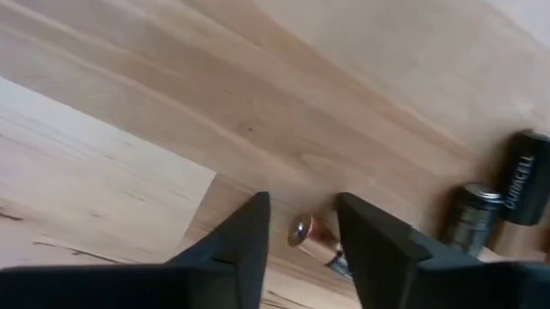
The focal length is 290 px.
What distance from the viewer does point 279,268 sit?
0.406 ft

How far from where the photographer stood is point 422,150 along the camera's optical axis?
0.337 feet

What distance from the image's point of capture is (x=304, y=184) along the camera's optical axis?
0.350 feet

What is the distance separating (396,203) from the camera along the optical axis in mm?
112

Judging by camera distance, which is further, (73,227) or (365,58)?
(73,227)

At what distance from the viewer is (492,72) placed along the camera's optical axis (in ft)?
0.30

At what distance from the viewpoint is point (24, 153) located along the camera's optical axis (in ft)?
0.32

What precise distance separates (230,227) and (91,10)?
0.07m

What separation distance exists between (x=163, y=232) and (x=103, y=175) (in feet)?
0.10

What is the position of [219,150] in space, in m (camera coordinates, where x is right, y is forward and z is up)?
(-0.019, 0.099, 0.002)

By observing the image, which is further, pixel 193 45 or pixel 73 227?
pixel 73 227

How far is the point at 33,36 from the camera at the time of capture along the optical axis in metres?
0.08

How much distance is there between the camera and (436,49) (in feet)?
0.29

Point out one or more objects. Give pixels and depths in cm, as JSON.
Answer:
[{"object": "copper-ended battery", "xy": [313, 238], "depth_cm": 10.9}]

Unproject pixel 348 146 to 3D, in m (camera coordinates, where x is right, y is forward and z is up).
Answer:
(0.026, 0.101, 0.003)

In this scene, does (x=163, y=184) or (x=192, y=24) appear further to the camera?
(x=163, y=184)

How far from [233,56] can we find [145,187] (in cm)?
5.6

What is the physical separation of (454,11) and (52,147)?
0.13 m
